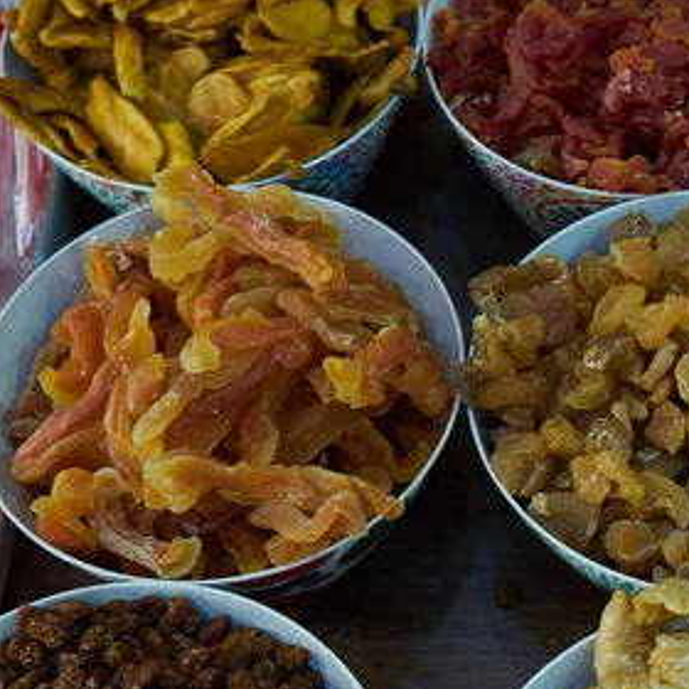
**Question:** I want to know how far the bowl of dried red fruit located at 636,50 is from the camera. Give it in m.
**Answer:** About 0.912 metres from the camera.

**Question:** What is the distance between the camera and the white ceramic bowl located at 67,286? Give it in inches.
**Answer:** 35.7 inches.

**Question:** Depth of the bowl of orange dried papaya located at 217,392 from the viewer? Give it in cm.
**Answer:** Maybe 82.1 centimetres.

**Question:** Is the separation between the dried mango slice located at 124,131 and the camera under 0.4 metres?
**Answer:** Nope

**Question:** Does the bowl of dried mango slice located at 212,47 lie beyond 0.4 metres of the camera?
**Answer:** Yep

